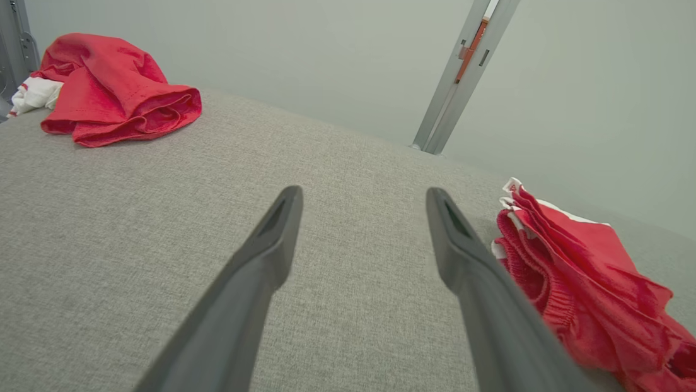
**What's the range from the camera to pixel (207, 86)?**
around 73.8 centimeters

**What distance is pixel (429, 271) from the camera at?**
around 25.8 centimeters

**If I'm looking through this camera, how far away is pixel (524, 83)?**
around 65.1 centimeters

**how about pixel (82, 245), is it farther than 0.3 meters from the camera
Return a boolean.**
false

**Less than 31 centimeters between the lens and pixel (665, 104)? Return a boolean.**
false

